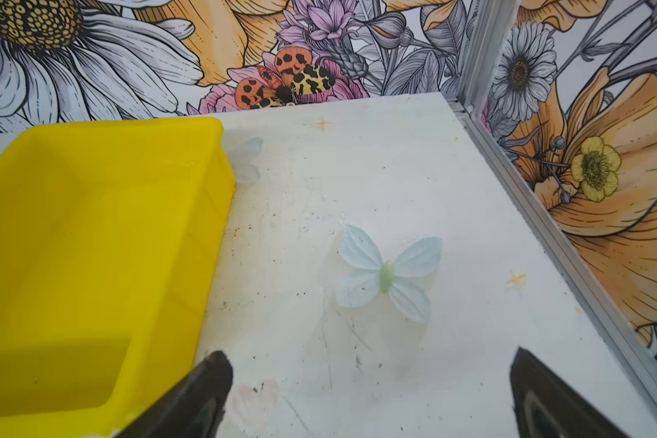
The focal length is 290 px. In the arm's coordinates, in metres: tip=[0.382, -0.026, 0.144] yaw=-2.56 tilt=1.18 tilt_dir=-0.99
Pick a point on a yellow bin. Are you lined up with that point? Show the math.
Yellow bin: at (101, 202)
Where the gripper would land, going straight down: (364, 416)
Gap right in the image ≈ -0.283 m
Gap up in the image ≈ 0.177 m
Image right, in the arm's axes = (cos(yaw), sin(yaw)) = (cos(-2.56), sin(-2.56)) = (-0.836, -0.549)
Image up, in the arm's axes = (-sin(yaw), cos(yaw)) = (0.549, -0.836)
Move = gap right × image right + gap up × image up = -0.283 × (-0.836, -0.549) + 0.177 × (0.549, -0.836) = (0.334, 0.007) m
Target = tip + move = (0.382, -0.026) + (0.334, 0.007) = (0.716, -0.019) m
Length of the move = √(0.334² + 0.007²) = 0.334 m
Lined up (within 0.02 m)? 0.334 ≥ 0.02, so no
